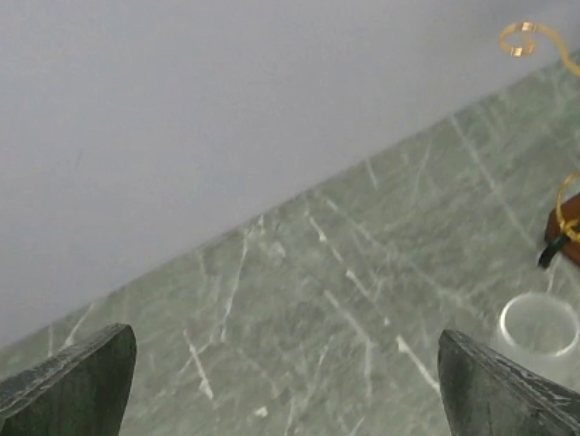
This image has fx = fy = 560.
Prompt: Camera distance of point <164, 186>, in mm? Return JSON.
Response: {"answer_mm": 705}

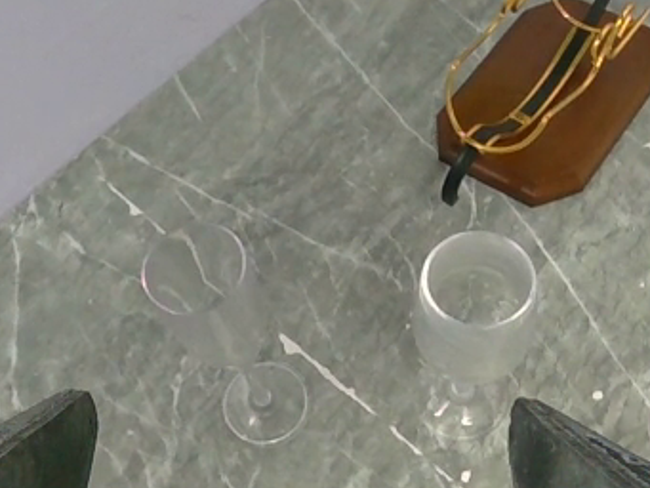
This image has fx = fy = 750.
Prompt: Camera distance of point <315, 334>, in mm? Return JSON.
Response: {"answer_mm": 577}

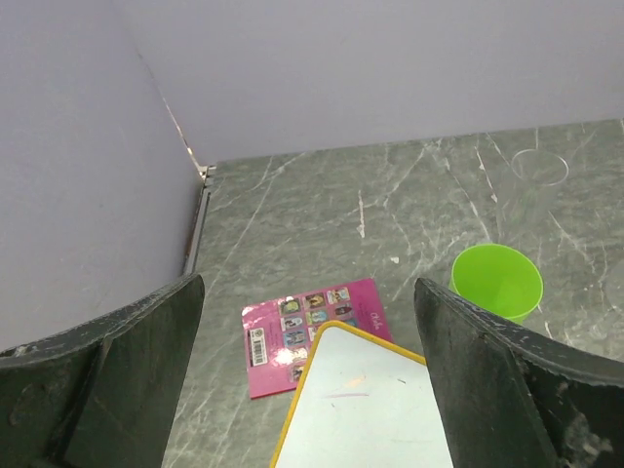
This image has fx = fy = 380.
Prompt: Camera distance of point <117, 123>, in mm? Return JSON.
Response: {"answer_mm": 515}

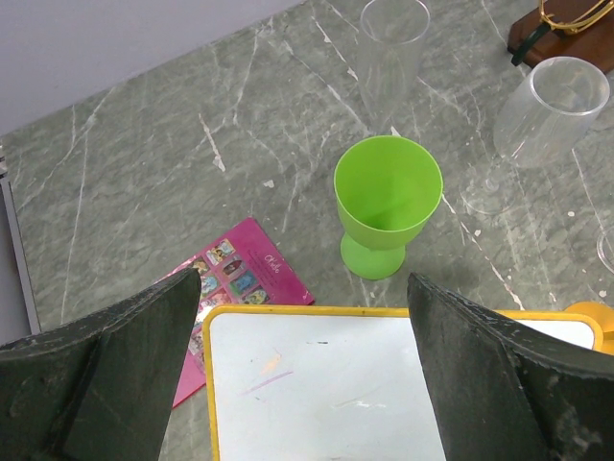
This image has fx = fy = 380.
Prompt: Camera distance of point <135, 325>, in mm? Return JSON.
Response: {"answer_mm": 96}

